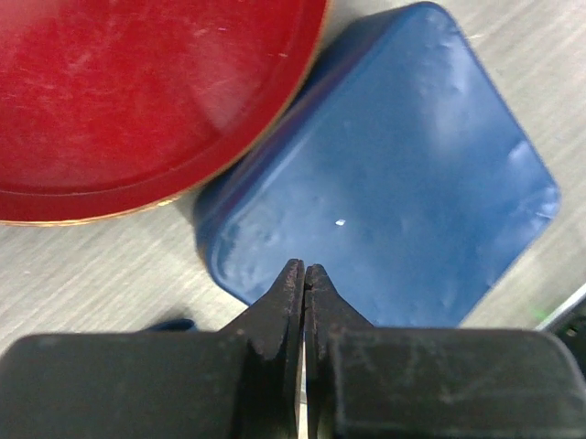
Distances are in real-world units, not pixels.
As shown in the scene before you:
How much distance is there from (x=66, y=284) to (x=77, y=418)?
251 millimetres

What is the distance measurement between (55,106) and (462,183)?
23.5 centimetres

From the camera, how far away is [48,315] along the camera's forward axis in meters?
0.250

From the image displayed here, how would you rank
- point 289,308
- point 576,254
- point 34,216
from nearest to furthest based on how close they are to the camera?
point 289,308 < point 34,216 < point 576,254

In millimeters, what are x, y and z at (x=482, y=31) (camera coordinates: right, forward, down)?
(139, 282, -137)

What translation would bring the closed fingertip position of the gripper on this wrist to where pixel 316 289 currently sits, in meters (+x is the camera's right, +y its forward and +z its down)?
(0.003, -0.037, 0.001)

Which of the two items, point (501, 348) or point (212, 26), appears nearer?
point (501, 348)

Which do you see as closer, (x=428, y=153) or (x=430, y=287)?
(x=428, y=153)

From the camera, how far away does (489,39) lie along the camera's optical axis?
11.24 inches

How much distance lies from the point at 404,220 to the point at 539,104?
18.9cm

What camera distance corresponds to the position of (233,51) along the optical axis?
0.768 ft

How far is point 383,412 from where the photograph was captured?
3.0cm

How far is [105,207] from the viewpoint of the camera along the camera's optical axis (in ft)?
0.729

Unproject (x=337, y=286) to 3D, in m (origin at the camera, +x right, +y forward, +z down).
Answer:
(0.026, 0.227, 0.039)

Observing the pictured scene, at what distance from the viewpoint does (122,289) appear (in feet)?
0.850

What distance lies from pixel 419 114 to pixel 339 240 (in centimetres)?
8.2

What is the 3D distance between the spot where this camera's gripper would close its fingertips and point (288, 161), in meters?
0.068

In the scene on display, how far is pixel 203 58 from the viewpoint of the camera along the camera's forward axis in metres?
0.231

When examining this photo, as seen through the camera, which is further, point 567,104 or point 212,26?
point 567,104

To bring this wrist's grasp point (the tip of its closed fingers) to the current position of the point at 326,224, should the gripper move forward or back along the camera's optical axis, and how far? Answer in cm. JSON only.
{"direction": "forward", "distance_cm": 6.5}

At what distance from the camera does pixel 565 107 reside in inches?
12.85

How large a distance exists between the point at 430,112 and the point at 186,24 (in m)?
0.145

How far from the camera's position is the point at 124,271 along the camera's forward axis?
0.841 feet

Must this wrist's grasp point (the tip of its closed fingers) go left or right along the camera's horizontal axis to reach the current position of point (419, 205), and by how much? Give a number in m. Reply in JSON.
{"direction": "right", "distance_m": 0.071}

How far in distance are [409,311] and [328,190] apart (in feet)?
0.332

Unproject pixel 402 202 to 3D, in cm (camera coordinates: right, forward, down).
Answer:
(6.4, 22.7, -1.0)

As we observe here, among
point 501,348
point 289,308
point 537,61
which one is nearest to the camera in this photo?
point 501,348
